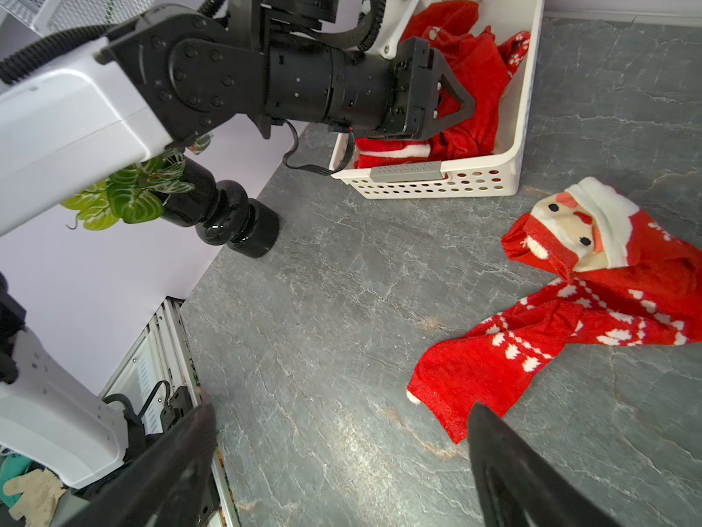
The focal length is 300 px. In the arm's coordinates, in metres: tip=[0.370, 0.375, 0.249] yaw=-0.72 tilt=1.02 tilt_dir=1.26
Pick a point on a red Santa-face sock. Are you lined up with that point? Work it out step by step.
Red Santa-face sock: at (639, 290)
Where the gripper would land if it went straight down: (476, 411)
Gap right in the image: about 0.136 m
Gap up in the image: about 0.081 m
Image right, in the arm's axes = (cos(yaw), sin(yaw)) = (cos(-0.72), sin(-0.72)) = (0.752, -0.659)
Image up, in the arm's axes = (-sin(yaw), cos(yaw)) = (0.659, 0.752)
Move = gap right * image right + gap up * image up = 0.136 * (0.752, -0.659) + 0.081 * (0.659, 0.752) = (0.156, -0.029) m
Goal = tip + move = (0.370, 0.375) + (0.156, -0.029) = (0.526, 0.346) m
Distance to move = sqrt(0.156^2 + (-0.029)^2) = 0.159 m
Lined up (within 0.02 m)? 0.159 >= 0.02, so no
